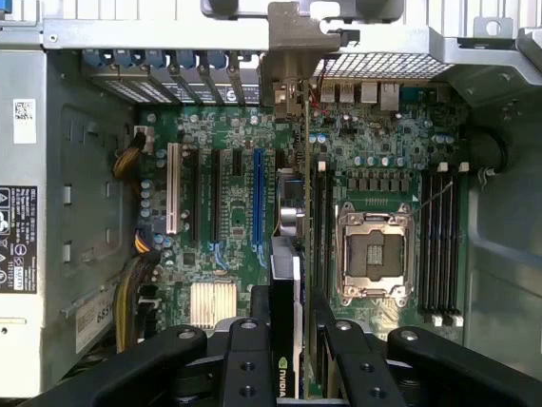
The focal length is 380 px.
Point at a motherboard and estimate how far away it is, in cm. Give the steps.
Position in the image: (223, 171)
Edge pixels: (140, 201), (465, 213)
Span in pixels = √((465 - 140)² + (213 - 201)²) = 325 px
Actual span ≈ 31.7 cm
Distance = focal length · actual span / span in pixels = 380 · 31.7 / 325 = 37.1 cm
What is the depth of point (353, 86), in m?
0.34
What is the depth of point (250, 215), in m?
0.37
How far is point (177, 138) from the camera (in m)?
0.36
